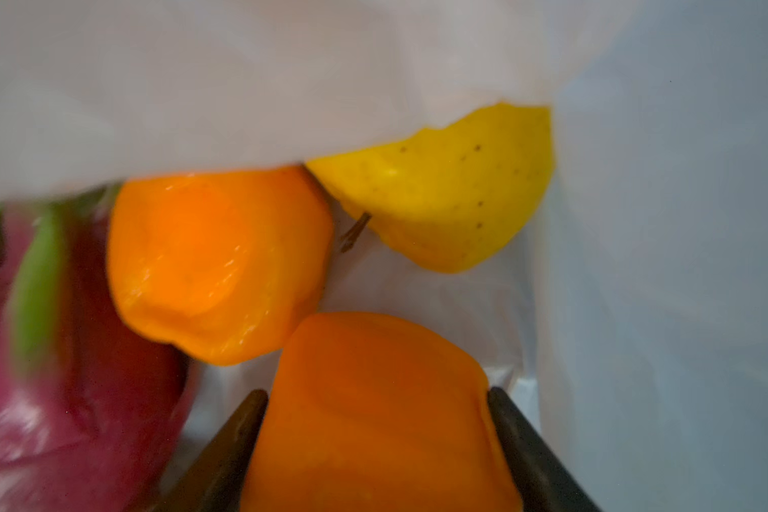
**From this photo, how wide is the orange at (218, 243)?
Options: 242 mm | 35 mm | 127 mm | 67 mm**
67 mm

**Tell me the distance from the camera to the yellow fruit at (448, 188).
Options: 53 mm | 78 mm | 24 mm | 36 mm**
78 mm

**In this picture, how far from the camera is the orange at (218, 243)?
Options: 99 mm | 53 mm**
99 mm

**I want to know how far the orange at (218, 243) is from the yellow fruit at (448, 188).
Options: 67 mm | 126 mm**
67 mm

